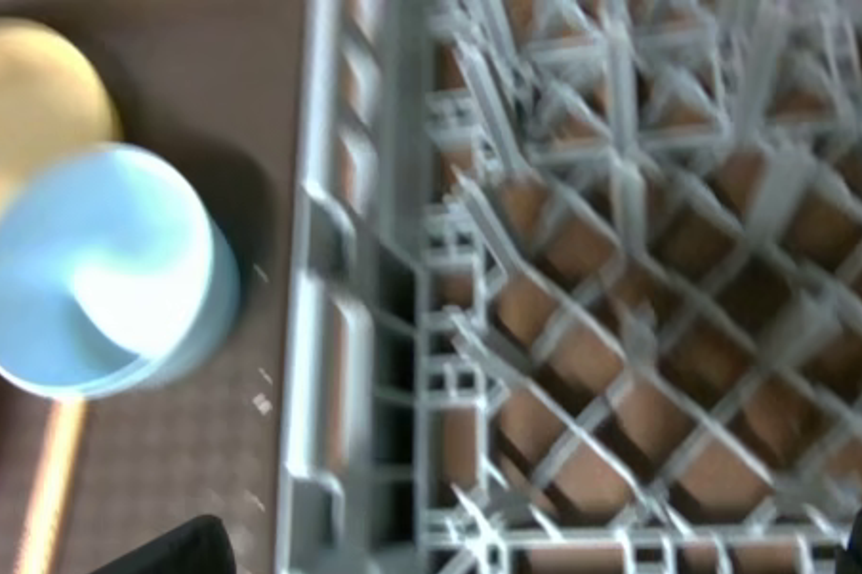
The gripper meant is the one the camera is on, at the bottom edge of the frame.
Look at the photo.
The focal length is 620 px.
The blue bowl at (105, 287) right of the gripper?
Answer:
Nope
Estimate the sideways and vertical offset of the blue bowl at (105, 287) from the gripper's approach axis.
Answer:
22.6 centimetres to the left; 3.9 centimetres down
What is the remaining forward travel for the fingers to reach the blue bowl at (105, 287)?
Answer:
23.7 centimetres
